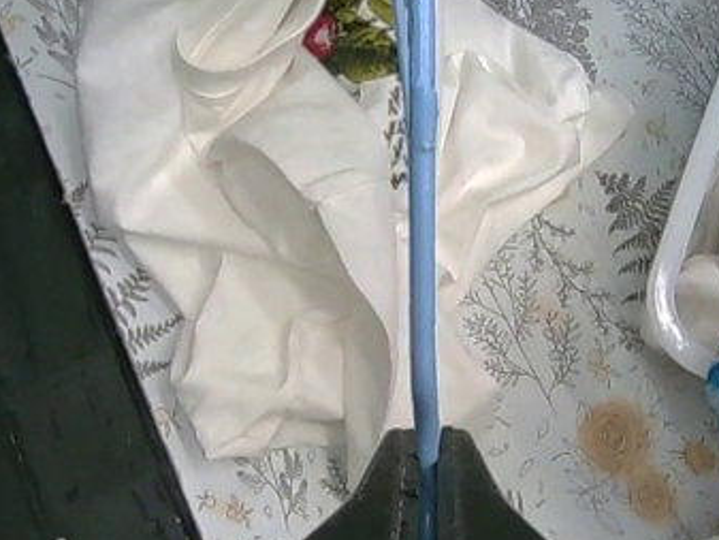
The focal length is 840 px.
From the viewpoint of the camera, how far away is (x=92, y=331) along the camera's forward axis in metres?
0.460

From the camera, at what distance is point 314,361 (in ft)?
1.394

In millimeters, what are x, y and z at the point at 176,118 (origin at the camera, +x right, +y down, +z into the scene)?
(-95, -79, 459)

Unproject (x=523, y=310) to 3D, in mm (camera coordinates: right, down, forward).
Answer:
(97, 24, 490)

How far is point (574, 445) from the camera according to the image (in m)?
0.472

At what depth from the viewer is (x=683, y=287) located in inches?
17.53

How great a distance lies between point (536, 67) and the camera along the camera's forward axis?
0.497 metres

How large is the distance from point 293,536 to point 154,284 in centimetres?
15.6

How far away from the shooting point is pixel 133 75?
17.45 inches

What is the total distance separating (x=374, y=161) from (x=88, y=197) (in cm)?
17.3

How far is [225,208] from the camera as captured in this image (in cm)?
45.5

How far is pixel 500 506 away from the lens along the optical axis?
0.330ft

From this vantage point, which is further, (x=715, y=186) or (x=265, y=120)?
(x=715, y=186)

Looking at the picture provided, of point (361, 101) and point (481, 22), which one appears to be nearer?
point (361, 101)

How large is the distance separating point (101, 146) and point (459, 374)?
22.0cm

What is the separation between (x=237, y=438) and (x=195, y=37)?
0.194m

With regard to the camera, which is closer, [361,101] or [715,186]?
[361,101]

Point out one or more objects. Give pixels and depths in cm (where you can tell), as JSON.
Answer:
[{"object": "t-shirt", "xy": [272, 137], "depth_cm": 39.8}, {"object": "hanger", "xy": [414, 201]}]
